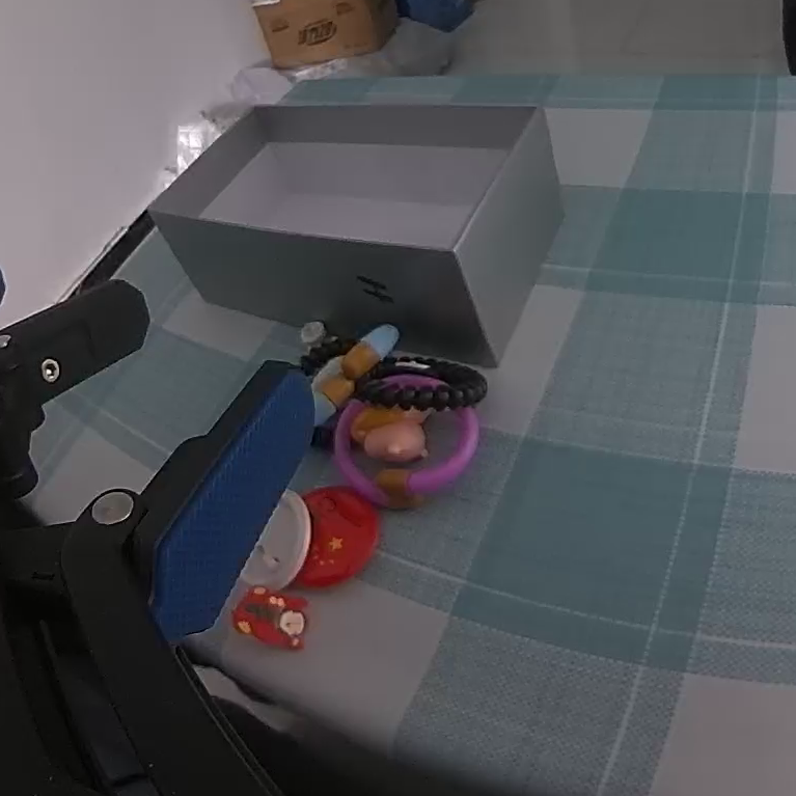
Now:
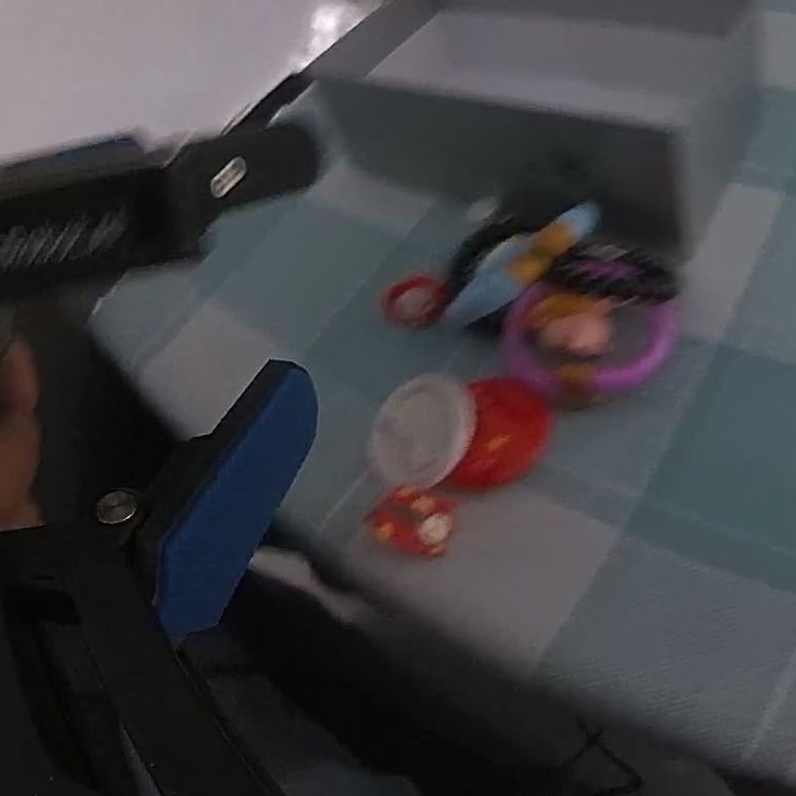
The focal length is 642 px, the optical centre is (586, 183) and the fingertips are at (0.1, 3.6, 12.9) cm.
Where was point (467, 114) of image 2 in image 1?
[282, 249]
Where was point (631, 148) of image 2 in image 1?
[429, 268]
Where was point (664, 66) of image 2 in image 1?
[462, 182]
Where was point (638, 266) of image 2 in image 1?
[443, 375]
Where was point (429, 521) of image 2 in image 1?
[285, 616]
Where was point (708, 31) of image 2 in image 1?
[498, 146]
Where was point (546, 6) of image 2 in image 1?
[357, 134]
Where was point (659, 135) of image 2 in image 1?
[448, 254]
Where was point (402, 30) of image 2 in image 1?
[233, 165]
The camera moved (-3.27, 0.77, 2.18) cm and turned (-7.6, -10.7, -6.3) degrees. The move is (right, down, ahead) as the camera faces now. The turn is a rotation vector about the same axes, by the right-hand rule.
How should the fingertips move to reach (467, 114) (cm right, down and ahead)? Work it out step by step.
In image 1: (282, 249)
Lens distortion: too large to triangulate
Estimated depth ≈ 23.4 cm
Right of the camera = (x − centre x) × depth ÷ focal length = (467 − 586) × 23.4 ÷ 642 = -4.3 cm
Down from the camera = (y − centre y) × depth ÷ focal length = (114 − 183) × 23.4 ÷ 642 = -2.5 cm
Offset = (right, down, depth) − fingertips = (-4.3, -2.5, 23.4) − (0.1, 3.6, 12.9) = (-4.4, -6.1, 10.5) cm
Between the fingers? no
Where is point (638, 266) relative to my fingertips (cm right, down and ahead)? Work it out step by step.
In image 1: (443, 375)
Lens distortion: too large to triangulate
Estimated depth ≈ 21.8 cm
Right of the camera = (x − centre x) × depth ÷ focal length = (638 − 586) × 21.8 ÷ 642 = 1.8 cm
Down from the camera = (y − centre y) × depth ÷ focal length = (266 − 183) × 21.8 ÷ 642 = 2.8 cm
Offset = (right, down, depth) − fingertips = (1.8, 2.8, 21.8) − (0.1, 3.6, 12.9) = (1.7, -0.8, 8.9) cm
Between the fingers? no
